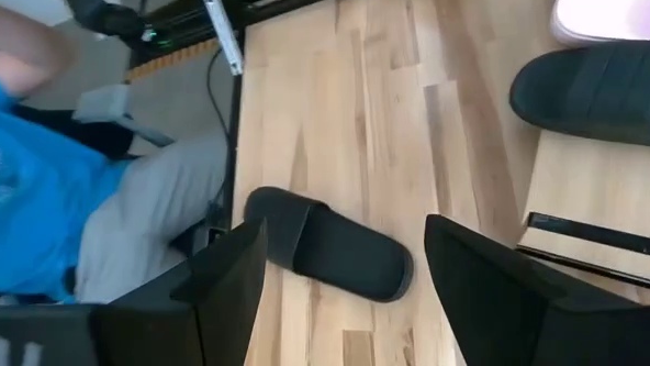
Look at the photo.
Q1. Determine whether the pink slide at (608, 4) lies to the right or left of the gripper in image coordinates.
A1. Right

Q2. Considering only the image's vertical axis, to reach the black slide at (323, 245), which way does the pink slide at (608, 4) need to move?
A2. Down

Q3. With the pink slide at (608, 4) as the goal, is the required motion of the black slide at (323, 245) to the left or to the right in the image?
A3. Right

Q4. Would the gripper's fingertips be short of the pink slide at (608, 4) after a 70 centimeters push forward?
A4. No

